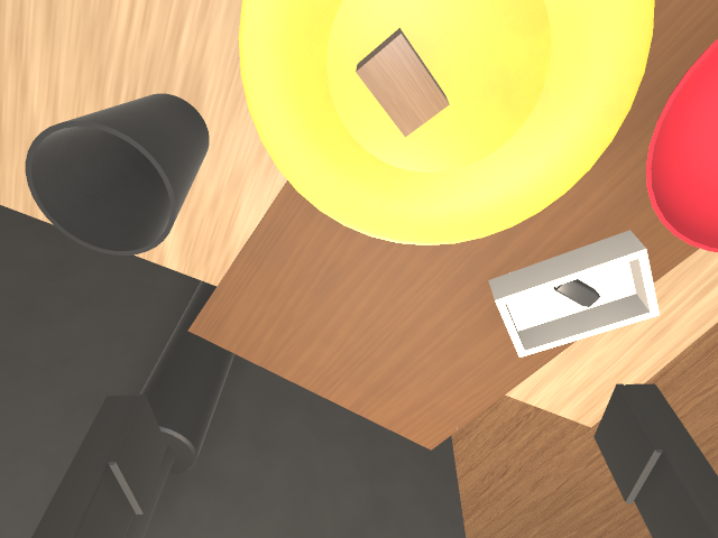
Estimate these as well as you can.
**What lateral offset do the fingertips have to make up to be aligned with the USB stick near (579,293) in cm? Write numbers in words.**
Right: eighteen centimetres.

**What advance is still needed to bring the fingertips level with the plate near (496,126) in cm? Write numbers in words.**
Twenty-six centimetres.

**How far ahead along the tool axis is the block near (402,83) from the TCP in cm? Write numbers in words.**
Twenty-four centimetres.

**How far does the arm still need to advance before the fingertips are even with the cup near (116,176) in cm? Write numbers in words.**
Twenty-three centimetres.

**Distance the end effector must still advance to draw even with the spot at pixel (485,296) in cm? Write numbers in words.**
Twenty-six centimetres.

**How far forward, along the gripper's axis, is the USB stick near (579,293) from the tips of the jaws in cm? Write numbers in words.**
Twenty-four centimetres.

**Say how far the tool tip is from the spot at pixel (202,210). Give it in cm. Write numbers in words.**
Thirty-one centimetres.

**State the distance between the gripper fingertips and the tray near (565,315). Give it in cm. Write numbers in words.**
Thirty-six centimetres.

